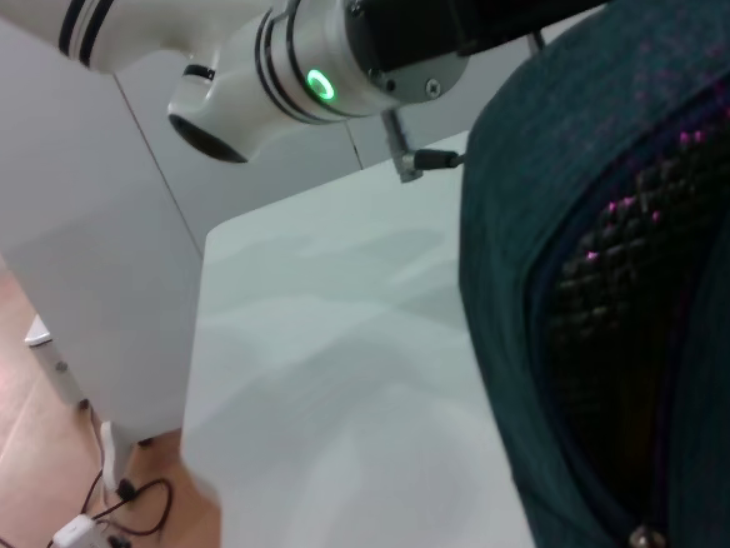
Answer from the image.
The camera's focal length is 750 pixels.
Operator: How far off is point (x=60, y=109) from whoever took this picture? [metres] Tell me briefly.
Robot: Depth: 1.38 meters.
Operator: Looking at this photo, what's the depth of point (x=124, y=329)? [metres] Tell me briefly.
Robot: Around 1.61 meters.
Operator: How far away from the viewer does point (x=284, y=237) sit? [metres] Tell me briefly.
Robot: The camera is 0.69 meters from point (x=284, y=237).
